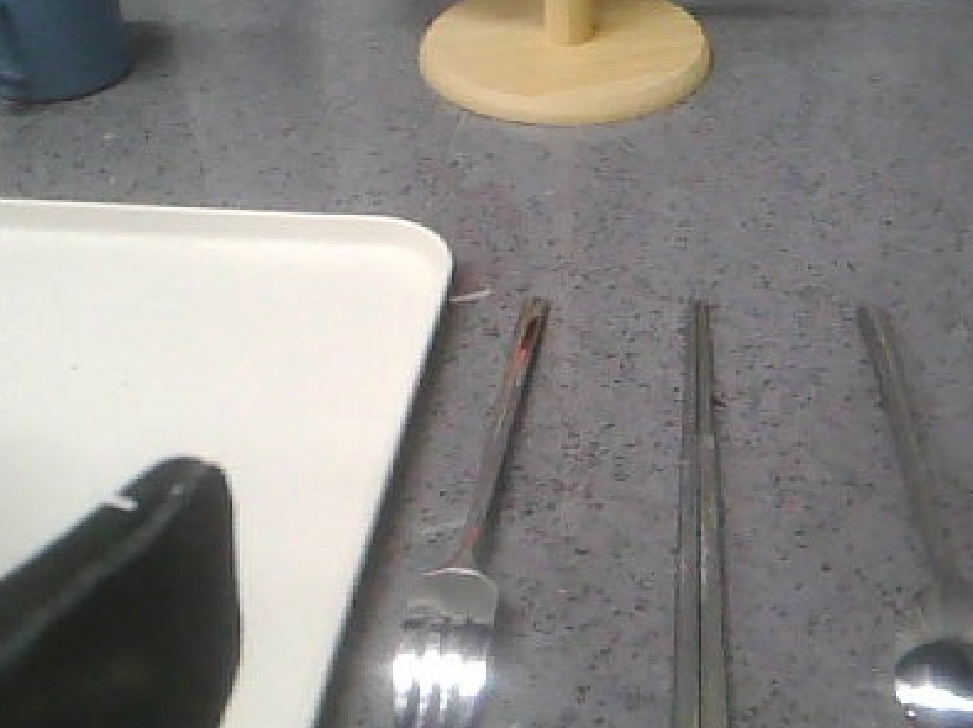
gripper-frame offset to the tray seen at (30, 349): Left 206 mm, then down 127 mm, then forward 283 mm
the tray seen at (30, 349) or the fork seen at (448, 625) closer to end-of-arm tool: The fork
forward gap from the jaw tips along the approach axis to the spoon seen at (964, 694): 154 mm
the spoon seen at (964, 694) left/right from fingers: Right 88 mm
